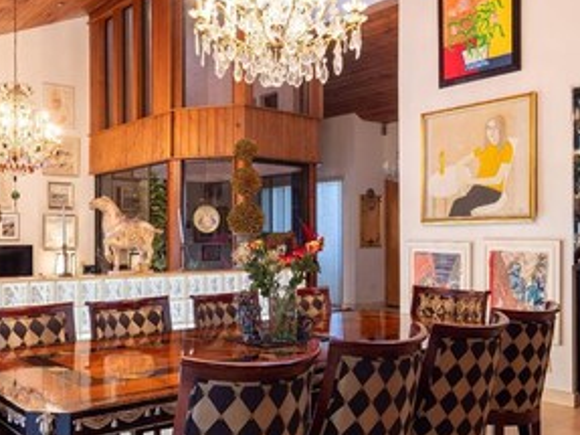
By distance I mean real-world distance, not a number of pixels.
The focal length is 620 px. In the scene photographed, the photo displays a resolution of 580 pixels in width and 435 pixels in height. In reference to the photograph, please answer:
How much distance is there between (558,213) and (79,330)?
12.8ft

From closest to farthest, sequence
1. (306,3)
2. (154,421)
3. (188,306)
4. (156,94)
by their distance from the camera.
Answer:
(154,421) → (306,3) → (188,306) → (156,94)

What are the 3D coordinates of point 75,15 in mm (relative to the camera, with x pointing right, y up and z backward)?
(-3065, 2871, -8562)

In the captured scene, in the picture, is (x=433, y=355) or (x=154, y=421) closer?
(x=154, y=421)

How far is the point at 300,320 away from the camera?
2962 millimetres

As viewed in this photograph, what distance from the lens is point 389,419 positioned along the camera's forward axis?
2.25m

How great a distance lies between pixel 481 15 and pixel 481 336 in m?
3.99

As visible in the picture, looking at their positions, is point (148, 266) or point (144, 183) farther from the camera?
point (144, 183)

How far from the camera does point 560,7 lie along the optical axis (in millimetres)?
5437

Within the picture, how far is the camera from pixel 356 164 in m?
10.8

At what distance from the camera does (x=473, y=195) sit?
19.1 feet

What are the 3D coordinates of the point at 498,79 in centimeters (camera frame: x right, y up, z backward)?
(174, 117, -574)

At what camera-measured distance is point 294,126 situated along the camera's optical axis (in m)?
8.21

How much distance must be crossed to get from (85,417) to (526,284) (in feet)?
14.7

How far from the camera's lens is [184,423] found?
1734mm

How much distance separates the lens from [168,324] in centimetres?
348

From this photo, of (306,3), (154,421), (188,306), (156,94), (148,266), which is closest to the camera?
(154,421)

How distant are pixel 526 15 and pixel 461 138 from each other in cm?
110

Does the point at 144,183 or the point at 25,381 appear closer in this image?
the point at 25,381

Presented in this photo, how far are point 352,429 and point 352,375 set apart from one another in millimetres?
206

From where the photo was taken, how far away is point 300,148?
8287mm

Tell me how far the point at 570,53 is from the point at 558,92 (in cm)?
30

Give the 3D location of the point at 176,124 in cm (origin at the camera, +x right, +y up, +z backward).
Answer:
(-143, 115, -763)
